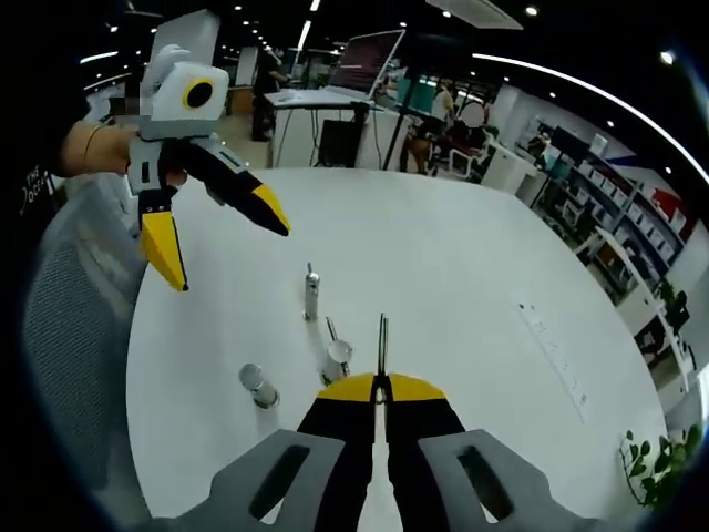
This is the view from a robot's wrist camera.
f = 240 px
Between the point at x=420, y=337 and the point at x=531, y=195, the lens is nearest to the point at x=420, y=337.
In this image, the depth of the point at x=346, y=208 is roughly 16.7 in.
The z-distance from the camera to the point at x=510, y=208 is 27.7 in.
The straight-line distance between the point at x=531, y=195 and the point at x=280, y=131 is 142.2 in.
